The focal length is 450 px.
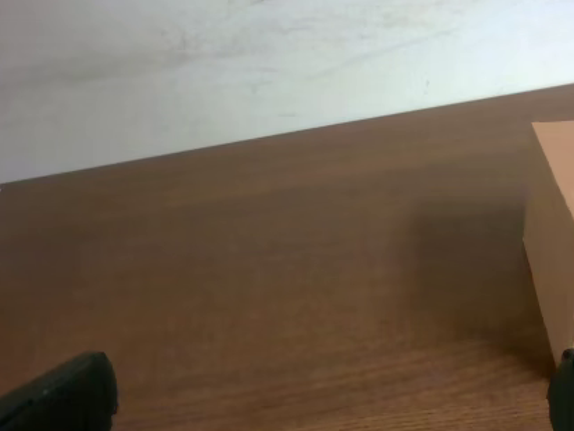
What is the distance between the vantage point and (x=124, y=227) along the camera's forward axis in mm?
499

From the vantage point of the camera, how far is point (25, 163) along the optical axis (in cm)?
67.3

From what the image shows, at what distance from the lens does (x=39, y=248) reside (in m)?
0.504

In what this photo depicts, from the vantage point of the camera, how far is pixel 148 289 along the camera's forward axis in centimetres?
39.9

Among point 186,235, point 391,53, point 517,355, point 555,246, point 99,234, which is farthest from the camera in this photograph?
point 391,53

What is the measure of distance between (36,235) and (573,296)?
52.4cm

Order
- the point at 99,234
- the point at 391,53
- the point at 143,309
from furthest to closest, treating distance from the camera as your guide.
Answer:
the point at 391,53 → the point at 99,234 → the point at 143,309

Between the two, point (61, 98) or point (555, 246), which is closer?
point (555, 246)

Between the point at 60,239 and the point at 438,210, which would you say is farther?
the point at 60,239

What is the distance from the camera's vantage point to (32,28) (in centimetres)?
57.2

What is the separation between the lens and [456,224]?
37.2 cm

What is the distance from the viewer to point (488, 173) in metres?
0.425

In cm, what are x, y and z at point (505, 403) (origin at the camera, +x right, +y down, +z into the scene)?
(12.0, 10.4, 23.5)

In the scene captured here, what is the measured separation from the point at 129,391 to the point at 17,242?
0.980 feet

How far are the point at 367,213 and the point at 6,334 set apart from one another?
0.319 meters

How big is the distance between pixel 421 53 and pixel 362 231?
0.942 feet

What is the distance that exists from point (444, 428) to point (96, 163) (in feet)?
1.923

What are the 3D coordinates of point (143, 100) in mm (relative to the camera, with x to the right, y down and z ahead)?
(-184, -150, 612)

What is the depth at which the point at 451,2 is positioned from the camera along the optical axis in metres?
0.515

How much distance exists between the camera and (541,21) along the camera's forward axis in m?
0.517

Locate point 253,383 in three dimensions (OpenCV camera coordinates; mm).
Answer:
(-20, 106, 291)

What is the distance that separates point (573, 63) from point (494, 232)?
0.347 meters
